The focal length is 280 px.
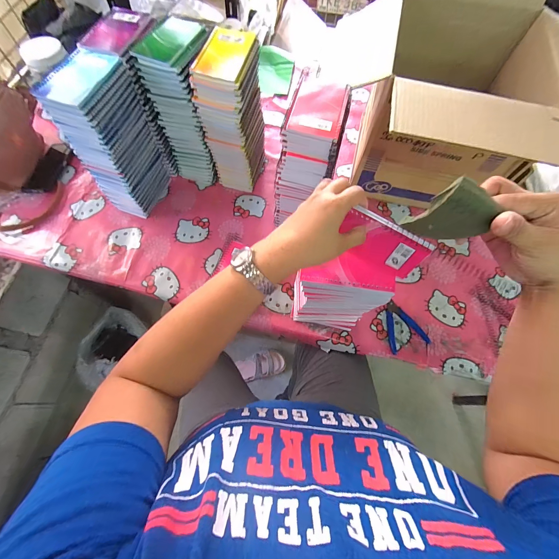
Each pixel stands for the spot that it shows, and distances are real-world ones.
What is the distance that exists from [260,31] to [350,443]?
1423mm

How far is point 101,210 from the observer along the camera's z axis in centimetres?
70.0

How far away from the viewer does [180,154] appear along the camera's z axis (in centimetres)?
67.6

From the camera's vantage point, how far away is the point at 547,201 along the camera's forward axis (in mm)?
250

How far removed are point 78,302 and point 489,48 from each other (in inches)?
56.50

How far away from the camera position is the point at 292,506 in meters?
0.21

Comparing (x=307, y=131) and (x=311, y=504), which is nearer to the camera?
(x=311, y=504)

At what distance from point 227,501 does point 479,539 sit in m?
0.18

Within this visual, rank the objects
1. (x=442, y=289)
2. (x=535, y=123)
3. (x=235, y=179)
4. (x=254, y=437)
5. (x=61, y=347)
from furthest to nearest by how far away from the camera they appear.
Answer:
(x=61, y=347) → (x=235, y=179) → (x=442, y=289) → (x=535, y=123) → (x=254, y=437)

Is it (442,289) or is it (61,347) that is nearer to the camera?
(442,289)

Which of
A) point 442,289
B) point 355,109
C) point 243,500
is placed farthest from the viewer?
point 355,109

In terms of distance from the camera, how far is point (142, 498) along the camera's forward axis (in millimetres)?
206

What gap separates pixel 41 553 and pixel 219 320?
0.633ft

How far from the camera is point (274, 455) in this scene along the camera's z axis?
251 mm

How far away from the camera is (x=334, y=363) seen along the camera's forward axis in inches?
24.45

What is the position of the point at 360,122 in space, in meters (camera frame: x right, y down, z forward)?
(0.241, -0.471, 0.839)

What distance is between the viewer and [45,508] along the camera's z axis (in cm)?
18.0

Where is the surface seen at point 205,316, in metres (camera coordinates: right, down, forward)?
(-0.078, 0.039, 0.296)

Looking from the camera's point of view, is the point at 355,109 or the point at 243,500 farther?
the point at 355,109

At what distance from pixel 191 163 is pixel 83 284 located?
2.412 ft

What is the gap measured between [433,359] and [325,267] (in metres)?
0.37

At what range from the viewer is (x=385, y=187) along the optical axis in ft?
2.22

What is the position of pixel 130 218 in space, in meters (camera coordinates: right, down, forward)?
(-0.369, -0.151, 0.695)
